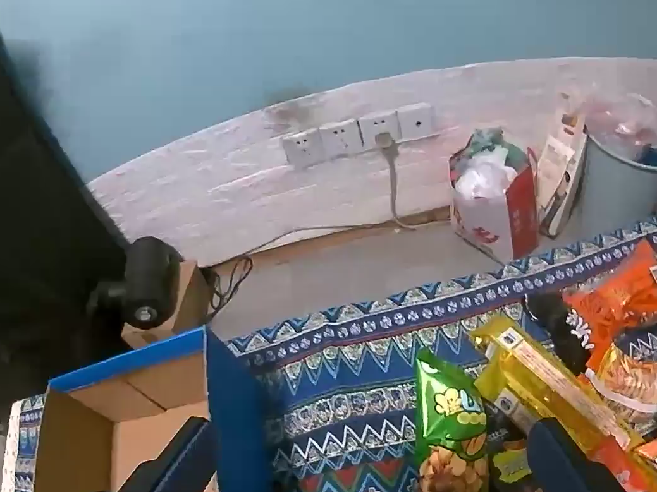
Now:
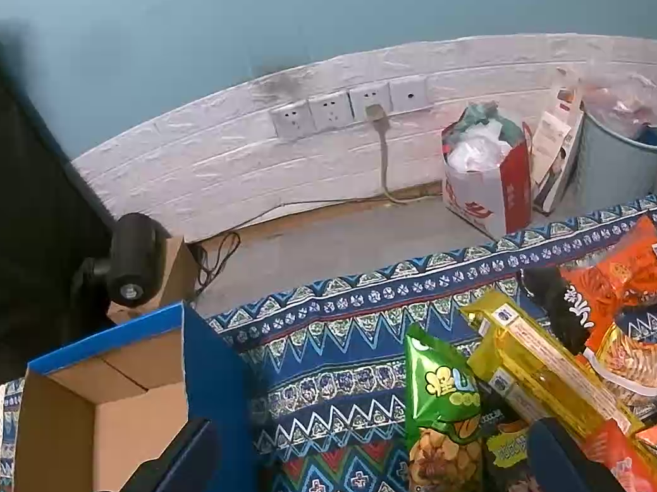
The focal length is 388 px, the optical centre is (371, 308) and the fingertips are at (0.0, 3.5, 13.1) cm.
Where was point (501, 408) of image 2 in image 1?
[507, 427]
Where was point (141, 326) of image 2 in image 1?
[163, 349]
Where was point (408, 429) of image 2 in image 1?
[418, 447]
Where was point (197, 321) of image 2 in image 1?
[218, 345]
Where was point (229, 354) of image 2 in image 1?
[247, 376]
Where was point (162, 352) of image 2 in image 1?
[183, 374]
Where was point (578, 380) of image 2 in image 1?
[579, 399]
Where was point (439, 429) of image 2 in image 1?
[448, 447]
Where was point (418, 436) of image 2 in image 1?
[428, 453]
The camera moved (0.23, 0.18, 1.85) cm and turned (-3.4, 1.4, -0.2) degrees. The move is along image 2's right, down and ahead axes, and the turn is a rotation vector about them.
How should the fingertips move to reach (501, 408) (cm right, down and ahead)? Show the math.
Same point in image 1: (507, 427)
Lens distortion: too large to triangulate
Depth by eye ≈ 29.1 cm
Right of the camera ≈ 10.5 cm
Down from the camera ≈ 8.0 cm
Offset = (right, down, depth) - fingertips = (10.5, 8.0, 29.1) - (0.0, 3.5, 13.1) = (10.5, 4.5, 16.0) cm
Between the fingers? no
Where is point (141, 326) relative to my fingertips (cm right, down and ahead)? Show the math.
Same point in image 1: (163, 349)
Lens distortion: too large to triangulate
Depth by eye ≈ 27.8 cm
Right of the camera ≈ -18.8 cm
Down from the camera ≈ 1.5 cm
Offset = (right, down, depth) - fingertips = (-18.8, 1.5, 27.8) - (0.0, 3.5, 13.1) = (-18.8, -2.0, 14.7) cm
Between the fingers? no
